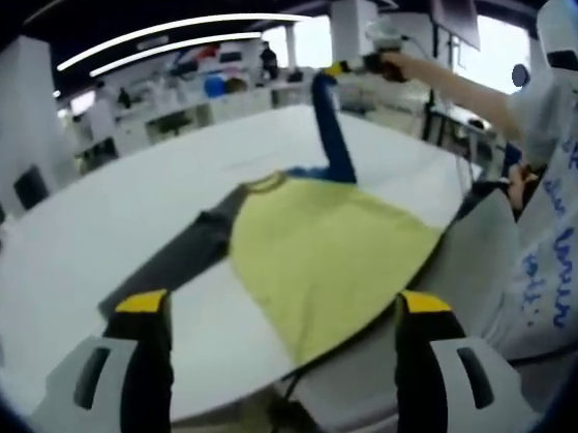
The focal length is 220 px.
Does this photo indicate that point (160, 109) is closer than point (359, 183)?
No

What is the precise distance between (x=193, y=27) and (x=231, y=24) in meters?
1.08

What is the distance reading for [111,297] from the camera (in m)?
0.30

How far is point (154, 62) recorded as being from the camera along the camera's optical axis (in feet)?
13.56

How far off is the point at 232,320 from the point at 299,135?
76.4 centimetres

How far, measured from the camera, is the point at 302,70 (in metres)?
2.84

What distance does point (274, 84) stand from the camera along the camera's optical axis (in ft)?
8.65

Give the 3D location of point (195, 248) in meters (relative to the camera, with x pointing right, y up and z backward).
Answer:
(-0.181, -0.065, -0.401)

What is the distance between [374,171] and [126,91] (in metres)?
6.73

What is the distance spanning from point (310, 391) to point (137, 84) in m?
6.96

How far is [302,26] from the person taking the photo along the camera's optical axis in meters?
4.13

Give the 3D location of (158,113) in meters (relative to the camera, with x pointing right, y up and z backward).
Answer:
(-1.435, 1.122, -1.916)

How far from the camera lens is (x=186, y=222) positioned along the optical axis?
46.8 cm

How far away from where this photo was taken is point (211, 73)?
471.5 cm

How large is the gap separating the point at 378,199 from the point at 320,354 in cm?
36.9

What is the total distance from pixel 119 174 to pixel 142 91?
5959 mm

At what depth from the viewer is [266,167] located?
656mm

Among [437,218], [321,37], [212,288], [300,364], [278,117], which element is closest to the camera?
[300,364]

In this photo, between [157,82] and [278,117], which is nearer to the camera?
[278,117]

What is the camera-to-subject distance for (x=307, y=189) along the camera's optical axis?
53.9 centimetres

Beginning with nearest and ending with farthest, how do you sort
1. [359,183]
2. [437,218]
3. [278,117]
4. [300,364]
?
[300,364] → [437,218] → [359,183] → [278,117]

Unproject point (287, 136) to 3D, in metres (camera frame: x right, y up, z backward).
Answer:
(-0.003, 0.327, -0.866)

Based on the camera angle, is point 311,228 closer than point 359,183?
Yes
